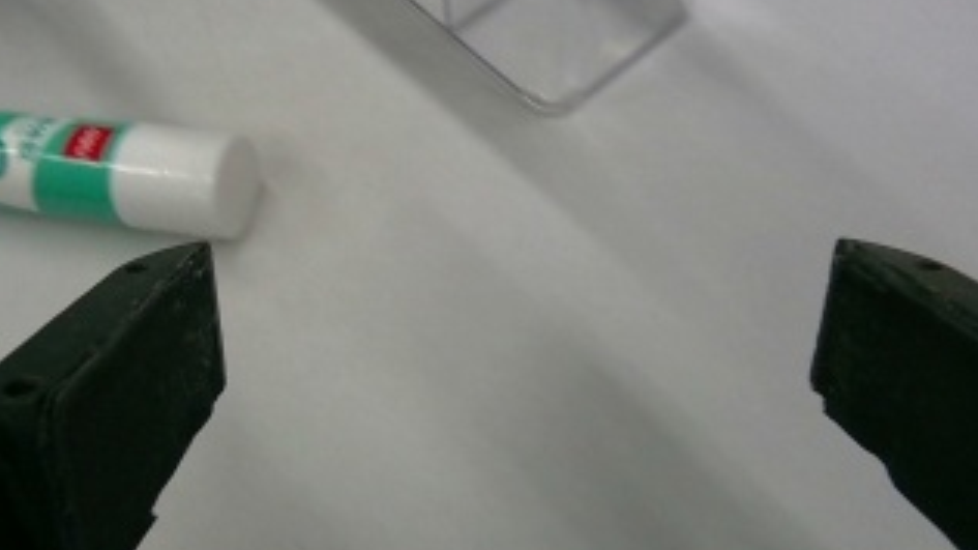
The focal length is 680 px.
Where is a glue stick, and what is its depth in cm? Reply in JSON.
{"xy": [144, 175], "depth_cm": 15.3}
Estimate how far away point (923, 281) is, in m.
0.08
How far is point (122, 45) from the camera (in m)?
0.20
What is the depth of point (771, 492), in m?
0.14
